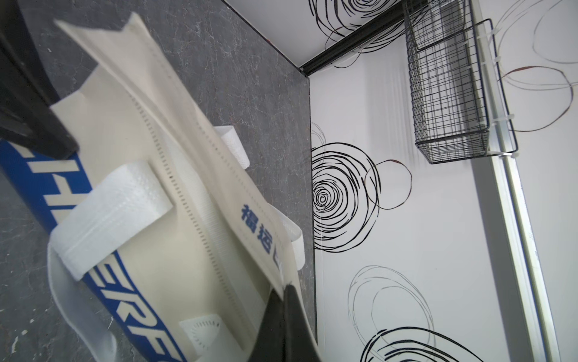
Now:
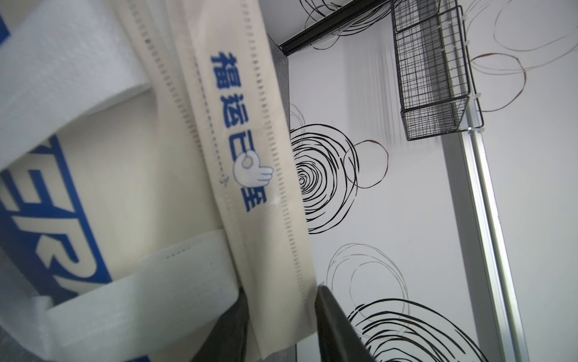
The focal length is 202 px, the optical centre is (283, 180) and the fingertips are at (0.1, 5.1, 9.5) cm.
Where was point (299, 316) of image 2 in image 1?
out of view
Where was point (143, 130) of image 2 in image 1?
[165, 238]
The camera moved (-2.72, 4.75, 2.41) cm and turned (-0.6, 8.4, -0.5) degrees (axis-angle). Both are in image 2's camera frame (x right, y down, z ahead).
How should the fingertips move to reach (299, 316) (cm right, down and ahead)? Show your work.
Match in image 1: out of view, so can't triangulate
Depth: about 9.9 cm
Right of the camera: about 0.8 cm
Down from the camera: about 6.2 cm
From the fingertips = (right, down, depth) - fingertips = (0.8, 6.2, 9.9) - (0.1, 5.1, 9.5) = (0.7, 1.1, 0.4) cm
Between the fingers? maybe
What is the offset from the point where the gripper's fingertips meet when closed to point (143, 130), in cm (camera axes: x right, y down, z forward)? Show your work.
Match in image 1: (165, 238)
Lens distortion: small, but non-square pixels can throw off triangulation
Depth: about 7.8 cm
Right of the camera = (x - centre x) * depth / focal length = (143 - 283) * 7.8 / 202 = -5.4 cm
Down from the camera = (y - centre y) * depth / focal length = (130 - 180) * 7.8 / 202 = -1.9 cm
From the fingertips = (right, down, depth) - fingertips = (-5.4, -1.9, 7.8) - (0.1, 5.1, 9.5) = (-5.5, -7.0, -1.7) cm
Between the fingers? no
